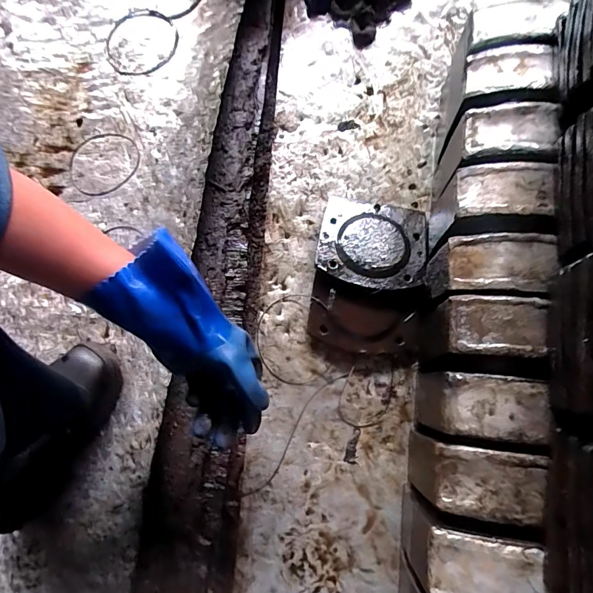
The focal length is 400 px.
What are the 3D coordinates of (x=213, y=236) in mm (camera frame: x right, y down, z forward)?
(-129, -93, 622)

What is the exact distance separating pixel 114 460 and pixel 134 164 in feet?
1.578

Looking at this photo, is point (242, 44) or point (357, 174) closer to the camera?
point (357, 174)

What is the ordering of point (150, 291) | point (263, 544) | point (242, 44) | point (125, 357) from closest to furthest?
point (150, 291) → point (263, 544) → point (125, 357) → point (242, 44)

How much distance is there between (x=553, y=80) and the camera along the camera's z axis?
46.8 cm

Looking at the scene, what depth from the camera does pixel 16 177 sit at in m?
0.338

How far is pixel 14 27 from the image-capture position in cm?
90.9

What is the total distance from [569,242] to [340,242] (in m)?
0.284

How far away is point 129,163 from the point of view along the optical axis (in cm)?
70.5

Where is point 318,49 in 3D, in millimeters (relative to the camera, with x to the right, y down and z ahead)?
(40, -451, 733)

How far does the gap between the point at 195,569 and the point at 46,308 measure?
0.431 metres

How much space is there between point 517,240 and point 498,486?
9.63 inches

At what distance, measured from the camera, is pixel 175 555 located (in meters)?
0.501

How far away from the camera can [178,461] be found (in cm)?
53.3

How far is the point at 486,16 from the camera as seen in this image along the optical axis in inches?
20.38

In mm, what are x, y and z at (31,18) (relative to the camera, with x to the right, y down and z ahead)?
(-594, -622, 897)

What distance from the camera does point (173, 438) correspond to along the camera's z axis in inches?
21.16

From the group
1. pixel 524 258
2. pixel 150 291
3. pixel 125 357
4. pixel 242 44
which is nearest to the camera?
pixel 150 291

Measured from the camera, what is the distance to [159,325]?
14.57 inches

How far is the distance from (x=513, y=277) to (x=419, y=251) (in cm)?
19.3

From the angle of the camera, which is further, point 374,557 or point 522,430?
point 374,557

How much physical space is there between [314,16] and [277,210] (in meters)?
0.449
